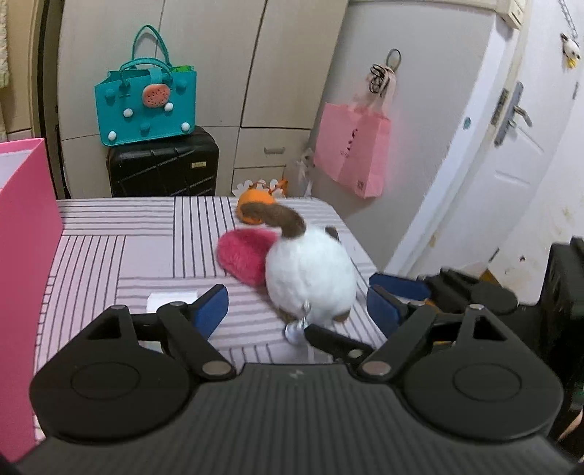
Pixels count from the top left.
Tell me the distance from the viewpoint to pixel (247, 118).
Answer: 39.7 inches
Does the fuzzy plush at (242, 255) appear deeper in the image than pixel (299, 444)?
Answer: yep
what is distance of pixel (125, 29) to the camera
Answer: 21.8 inches
What is the depth value of pixel (284, 88)?
Answer: 39.2 inches
Determine whether pixel (245, 159) is positioned at a distance of less than 90 inches from the camera.
Answer: yep
Compare pixel (122, 287) with pixel (260, 89): which one is closer to the camera?
Answer: pixel (122, 287)
